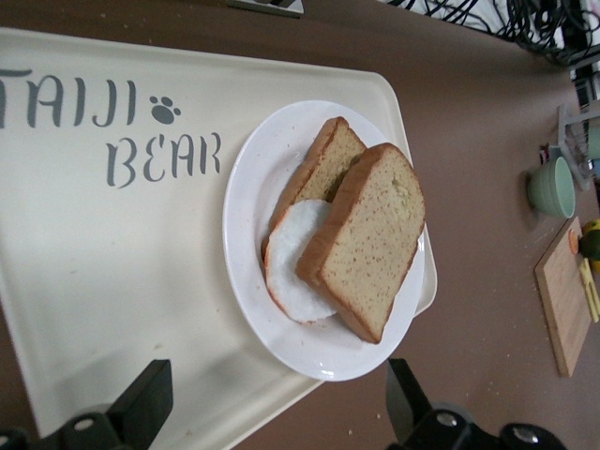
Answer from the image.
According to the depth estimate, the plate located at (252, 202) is twenty-six centimetres from the camera.
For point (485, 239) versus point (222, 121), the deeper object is point (485, 239).
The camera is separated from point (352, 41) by thirty-nine centimetres.
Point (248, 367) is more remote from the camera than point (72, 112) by six centimetres.
